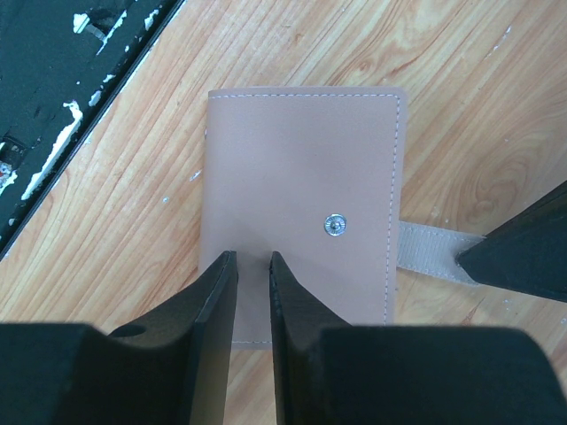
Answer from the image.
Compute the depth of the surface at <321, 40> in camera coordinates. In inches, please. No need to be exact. 6 in
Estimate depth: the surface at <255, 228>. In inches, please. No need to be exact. 6 in
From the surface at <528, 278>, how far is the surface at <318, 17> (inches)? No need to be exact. 5 in
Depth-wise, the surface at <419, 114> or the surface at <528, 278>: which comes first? the surface at <528, 278>
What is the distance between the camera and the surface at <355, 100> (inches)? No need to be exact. 6 in
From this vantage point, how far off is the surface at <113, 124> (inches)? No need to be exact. 6 in
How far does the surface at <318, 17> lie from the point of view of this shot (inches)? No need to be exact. 6 in
